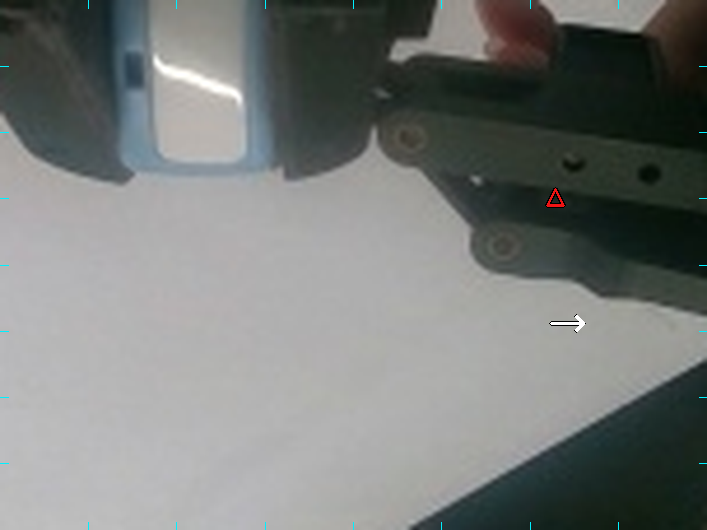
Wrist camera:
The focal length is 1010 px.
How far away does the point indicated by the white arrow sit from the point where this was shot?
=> 42.0 cm from the camera.
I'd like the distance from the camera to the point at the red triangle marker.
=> The camera is 15.1 cm from the point at the red triangle marker.
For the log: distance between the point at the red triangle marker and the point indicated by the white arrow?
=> Just about 27.8 cm.
